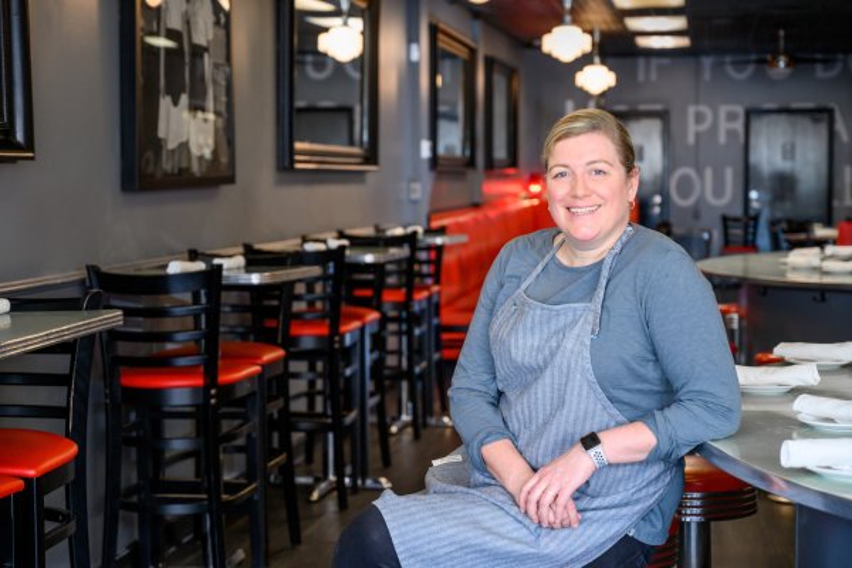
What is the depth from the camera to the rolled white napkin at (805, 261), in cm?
588.3
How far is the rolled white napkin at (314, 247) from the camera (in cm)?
550.0
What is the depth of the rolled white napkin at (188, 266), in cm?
413.3
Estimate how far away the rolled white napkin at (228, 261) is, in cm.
429.3
